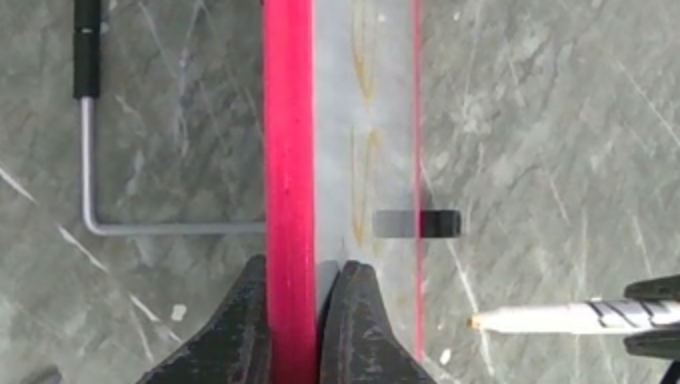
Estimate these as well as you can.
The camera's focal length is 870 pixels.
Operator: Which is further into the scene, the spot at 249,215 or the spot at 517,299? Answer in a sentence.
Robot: I'd go with the spot at 517,299.
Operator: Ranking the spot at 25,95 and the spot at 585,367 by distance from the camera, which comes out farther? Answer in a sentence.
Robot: The spot at 585,367 is the more distant one.
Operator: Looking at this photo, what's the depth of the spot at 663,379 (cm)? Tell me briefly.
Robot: Maybe 52.1 cm.
